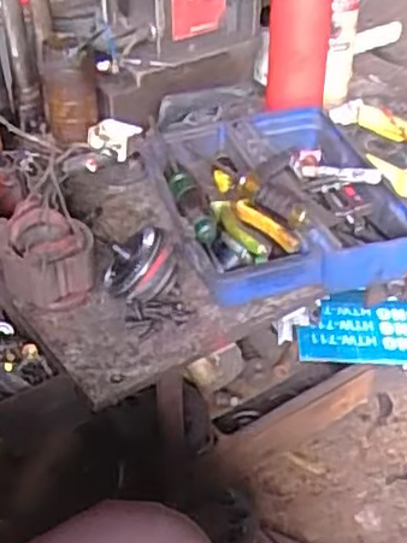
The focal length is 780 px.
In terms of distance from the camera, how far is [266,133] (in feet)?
3.225

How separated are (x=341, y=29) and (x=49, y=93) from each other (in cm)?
39.1

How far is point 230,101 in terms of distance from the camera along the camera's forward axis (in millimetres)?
942

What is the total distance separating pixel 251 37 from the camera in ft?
3.571

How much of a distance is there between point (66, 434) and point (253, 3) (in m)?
0.636

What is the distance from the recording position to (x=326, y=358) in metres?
1.031

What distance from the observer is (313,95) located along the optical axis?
1.062 meters

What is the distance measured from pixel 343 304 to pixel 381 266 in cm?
26.2

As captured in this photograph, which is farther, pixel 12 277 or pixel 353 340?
pixel 353 340

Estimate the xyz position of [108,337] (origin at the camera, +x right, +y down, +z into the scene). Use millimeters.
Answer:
(-95, 66, 775)

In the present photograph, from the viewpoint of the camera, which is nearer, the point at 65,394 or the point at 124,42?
the point at 65,394

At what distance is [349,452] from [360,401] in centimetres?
7.9

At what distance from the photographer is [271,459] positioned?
100.4 cm

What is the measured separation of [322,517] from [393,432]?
0.174m

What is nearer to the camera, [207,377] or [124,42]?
[207,377]

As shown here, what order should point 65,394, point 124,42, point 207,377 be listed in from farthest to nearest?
point 124,42
point 207,377
point 65,394

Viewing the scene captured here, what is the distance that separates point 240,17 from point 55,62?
0.905 ft

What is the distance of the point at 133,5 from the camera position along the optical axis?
3.272 ft

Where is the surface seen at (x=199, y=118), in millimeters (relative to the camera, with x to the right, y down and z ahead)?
(-5, -185, 944)

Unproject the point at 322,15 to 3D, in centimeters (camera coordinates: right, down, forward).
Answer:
(14.4, -31.3, 96.1)

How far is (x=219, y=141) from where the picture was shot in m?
0.966

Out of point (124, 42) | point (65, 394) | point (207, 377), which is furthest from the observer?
point (124, 42)

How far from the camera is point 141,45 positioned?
1.023 m
